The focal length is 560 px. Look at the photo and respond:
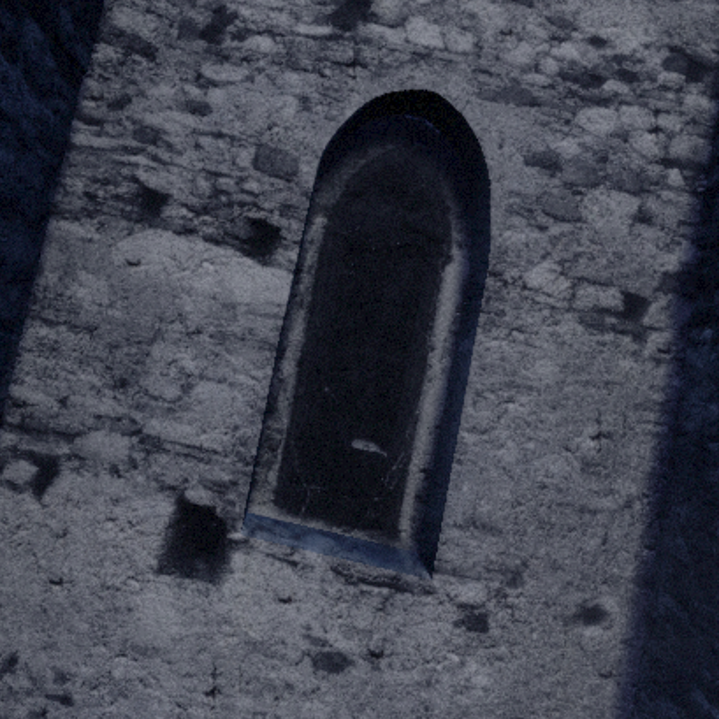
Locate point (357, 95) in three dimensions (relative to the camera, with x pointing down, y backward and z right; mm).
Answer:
(-1530, -3113, -17)

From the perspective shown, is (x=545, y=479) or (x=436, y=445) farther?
(x=436, y=445)

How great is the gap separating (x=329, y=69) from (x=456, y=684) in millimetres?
3487

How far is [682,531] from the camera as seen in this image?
3213 mm

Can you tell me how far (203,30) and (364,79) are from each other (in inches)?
38.6

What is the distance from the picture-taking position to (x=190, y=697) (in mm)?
3155

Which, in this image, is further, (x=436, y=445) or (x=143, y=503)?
(x=436, y=445)

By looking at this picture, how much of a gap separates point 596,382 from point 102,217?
293cm

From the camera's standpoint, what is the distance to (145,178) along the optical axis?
3.00 m

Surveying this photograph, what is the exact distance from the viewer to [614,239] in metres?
3.31

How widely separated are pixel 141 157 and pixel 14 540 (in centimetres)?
223

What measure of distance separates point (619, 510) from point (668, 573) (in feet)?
1.19

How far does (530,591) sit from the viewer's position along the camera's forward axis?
131 inches

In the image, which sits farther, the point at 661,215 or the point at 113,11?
the point at 661,215

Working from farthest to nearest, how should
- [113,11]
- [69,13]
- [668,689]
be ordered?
[668,689] > [113,11] > [69,13]

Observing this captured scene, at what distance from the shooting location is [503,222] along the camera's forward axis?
10.6ft

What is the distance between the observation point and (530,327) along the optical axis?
327cm

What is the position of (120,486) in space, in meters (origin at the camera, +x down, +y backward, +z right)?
(0.68, -3.07, -1.33)

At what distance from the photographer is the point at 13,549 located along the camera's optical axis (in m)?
3.02

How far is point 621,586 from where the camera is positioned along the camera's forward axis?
339 cm

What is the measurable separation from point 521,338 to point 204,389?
1.80m

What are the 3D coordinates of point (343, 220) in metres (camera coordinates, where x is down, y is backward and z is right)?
(-0.90, -3.51, -0.11)

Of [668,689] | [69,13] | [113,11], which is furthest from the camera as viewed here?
[668,689]
